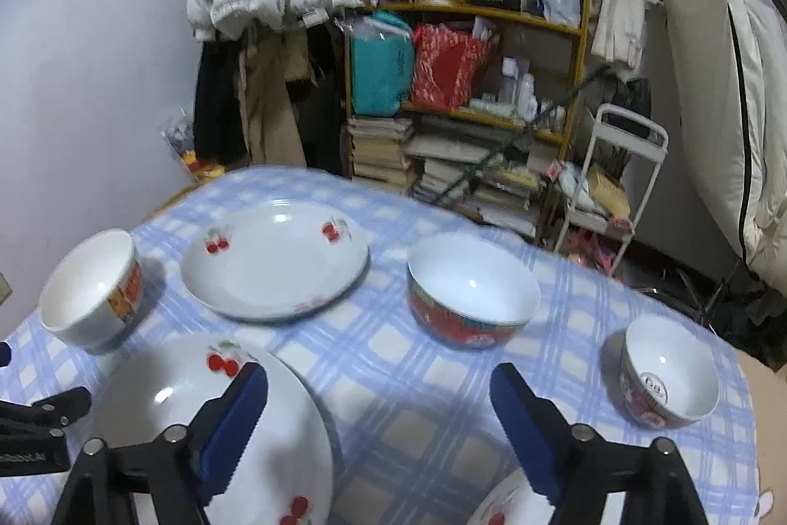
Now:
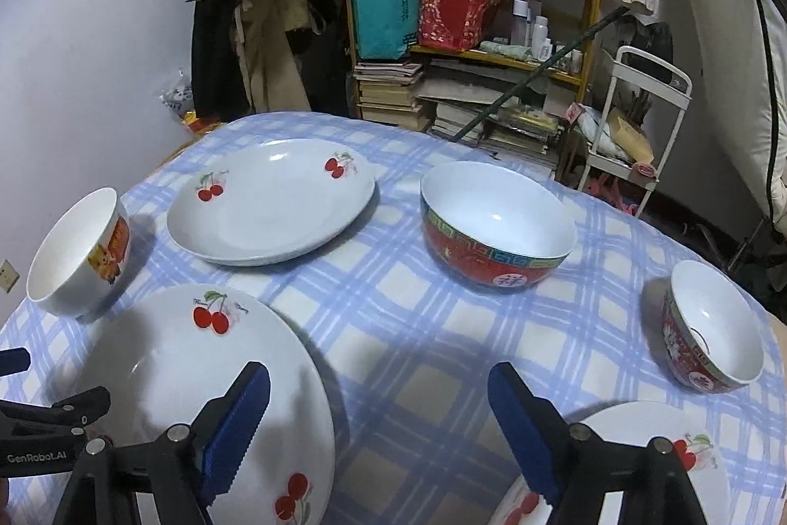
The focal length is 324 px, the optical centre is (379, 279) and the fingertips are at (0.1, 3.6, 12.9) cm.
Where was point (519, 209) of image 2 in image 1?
[492, 277]
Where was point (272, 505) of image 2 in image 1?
[276, 523]
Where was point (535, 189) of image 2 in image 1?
[507, 259]
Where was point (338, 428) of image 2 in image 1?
[336, 459]
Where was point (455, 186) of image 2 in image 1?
[437, 258]
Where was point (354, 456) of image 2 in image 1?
[347, 482]
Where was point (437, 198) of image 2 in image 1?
[421, 270]
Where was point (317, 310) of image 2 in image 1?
[316, 362]
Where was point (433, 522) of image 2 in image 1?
out of view
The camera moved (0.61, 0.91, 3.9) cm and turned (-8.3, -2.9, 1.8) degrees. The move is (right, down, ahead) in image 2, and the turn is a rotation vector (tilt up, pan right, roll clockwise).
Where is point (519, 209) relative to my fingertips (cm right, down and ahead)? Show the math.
Match in image 1: (492, 277)
Lens distortion: too large to triangulate
Depth ≈ 23.2 cm
Right of the camera ≈ 11.0 cm
Down from the camera ≈ -5.5 cm
From the fingertips = (right, down, depth) − fingertips = (11.0, -5.5, 23.2) − (0.1, 3.6, 12.9) = (10.9, -9.1, 10.3) cm
Would the fingertips close on that exact spot? no
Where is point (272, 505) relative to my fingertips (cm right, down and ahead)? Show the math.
Match in image 1: (276, 523)
Lens distortion: too large to triangulate
Depth ≈ 13.2 cm
Right of the camera ≈ -5.6 cm
Down from the camera ≈ 11.8 cm
From the fingertips = (right, down, depth) − fingertips = (-5.6, 11.8, 13.2) − (0.1, 3.6, 12.9) = (-5.7, 8.2, 0.3) cm
Would the fingertips close on that exact spot? no
